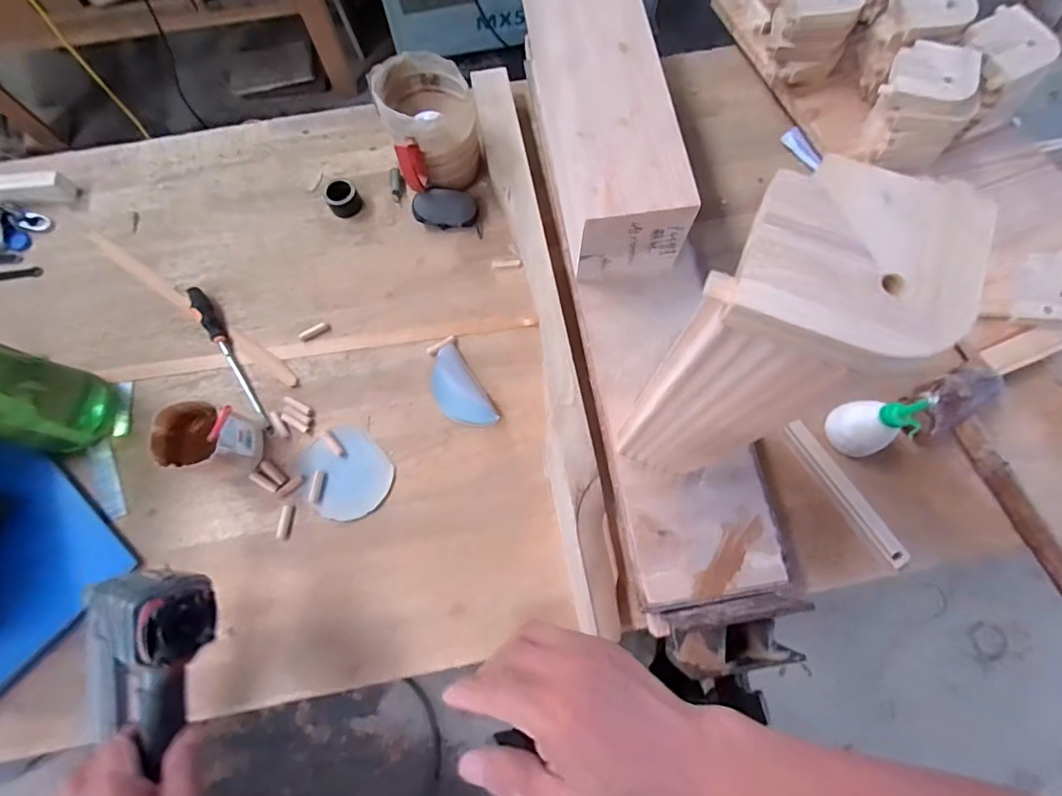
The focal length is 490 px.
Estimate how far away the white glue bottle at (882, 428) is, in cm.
56.9
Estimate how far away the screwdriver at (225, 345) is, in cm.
65.0
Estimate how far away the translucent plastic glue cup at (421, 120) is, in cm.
68.3
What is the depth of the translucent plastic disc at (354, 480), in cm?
61.8
